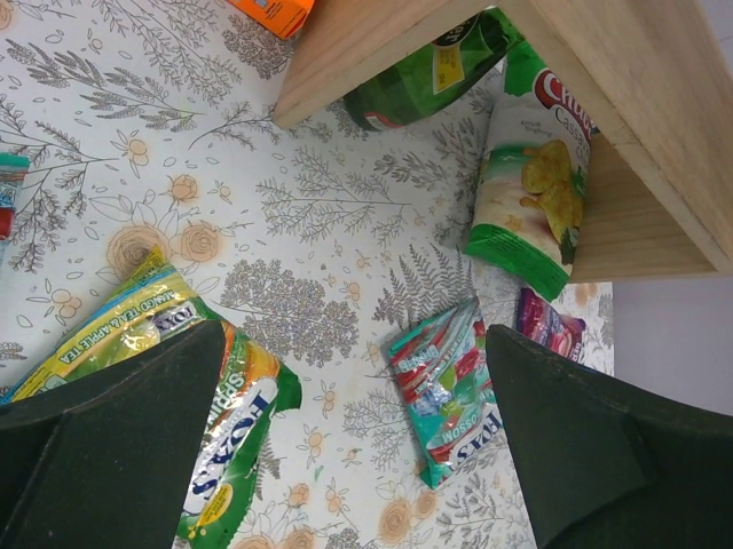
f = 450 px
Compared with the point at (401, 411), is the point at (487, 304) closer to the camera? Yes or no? no
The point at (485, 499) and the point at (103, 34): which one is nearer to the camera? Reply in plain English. The point at (103, 34) is closer to the camera.
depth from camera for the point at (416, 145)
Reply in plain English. Depth: 46.3 cm.
